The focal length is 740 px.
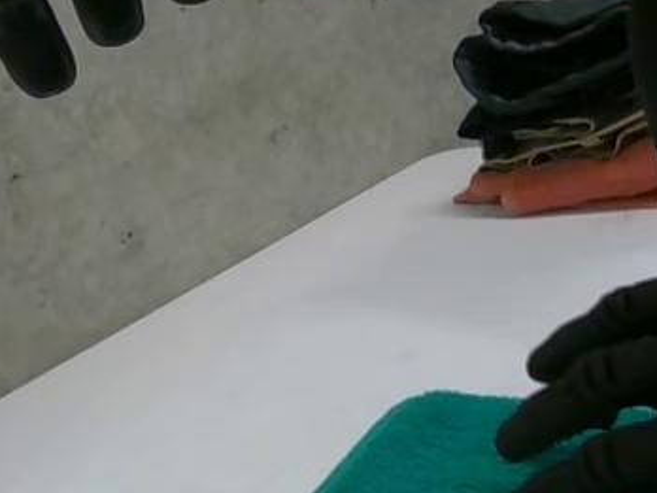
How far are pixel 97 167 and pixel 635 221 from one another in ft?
1.54

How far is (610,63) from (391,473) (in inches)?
14.20

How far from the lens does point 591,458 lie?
0.676ft

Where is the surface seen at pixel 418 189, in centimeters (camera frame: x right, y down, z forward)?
(9.9, -6.2, 82.1)

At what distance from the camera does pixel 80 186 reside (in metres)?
0.69

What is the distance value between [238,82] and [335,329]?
0.37 meters

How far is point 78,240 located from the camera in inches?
26.99

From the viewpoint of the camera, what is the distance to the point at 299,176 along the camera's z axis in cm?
84.8

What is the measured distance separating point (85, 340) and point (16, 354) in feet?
0.21

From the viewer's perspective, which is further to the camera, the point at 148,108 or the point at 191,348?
the point at 148,108

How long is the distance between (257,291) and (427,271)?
174 mm

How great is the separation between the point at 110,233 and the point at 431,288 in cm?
32.8

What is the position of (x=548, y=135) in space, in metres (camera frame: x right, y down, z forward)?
(0.174, -0.088, 0.585)

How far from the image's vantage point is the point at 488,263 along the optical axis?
0.55 meters

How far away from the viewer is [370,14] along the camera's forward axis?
35.90 inches

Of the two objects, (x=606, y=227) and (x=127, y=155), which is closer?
(x=606, y=227)

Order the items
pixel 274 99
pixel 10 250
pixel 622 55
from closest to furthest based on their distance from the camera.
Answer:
pixel 622 55 → pixel 10 250 → pixel 274 99

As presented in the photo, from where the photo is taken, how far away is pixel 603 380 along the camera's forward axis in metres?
0.22

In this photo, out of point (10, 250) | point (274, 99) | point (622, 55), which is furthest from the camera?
point (274, 99)

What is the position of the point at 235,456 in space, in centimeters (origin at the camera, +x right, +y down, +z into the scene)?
(-5.2, 11.6, 40.9)

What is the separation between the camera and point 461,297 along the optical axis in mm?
510

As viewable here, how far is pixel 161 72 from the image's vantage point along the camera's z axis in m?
0.73

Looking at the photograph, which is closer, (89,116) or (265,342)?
(265,342)
